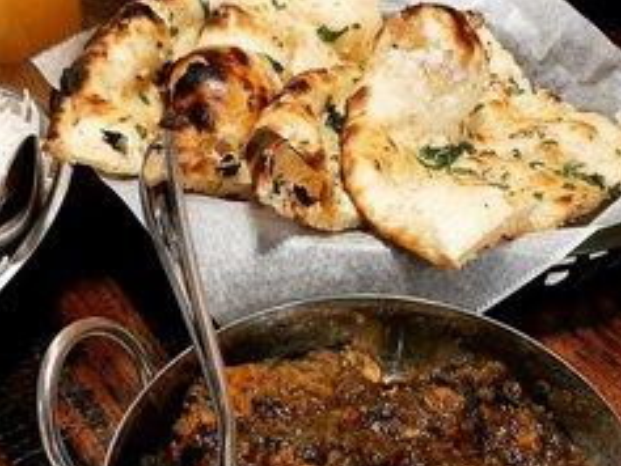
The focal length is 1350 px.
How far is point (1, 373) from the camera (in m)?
0.467
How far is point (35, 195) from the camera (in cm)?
48.2
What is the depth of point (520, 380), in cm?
40.9
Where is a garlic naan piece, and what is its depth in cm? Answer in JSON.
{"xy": [470, 145], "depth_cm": 52.2}
